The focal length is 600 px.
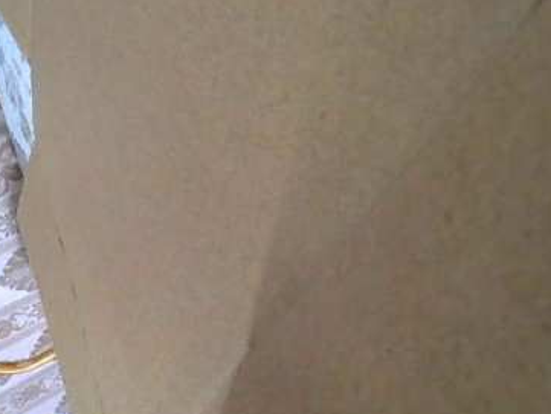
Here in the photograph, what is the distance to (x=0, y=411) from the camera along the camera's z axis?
0.73 metres

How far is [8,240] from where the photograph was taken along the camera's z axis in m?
0.60

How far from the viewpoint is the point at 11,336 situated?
67.8 cm

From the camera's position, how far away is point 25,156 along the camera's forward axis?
51.4cm

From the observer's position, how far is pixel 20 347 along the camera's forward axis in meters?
0.70

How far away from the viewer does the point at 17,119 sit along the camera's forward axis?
48.5cm
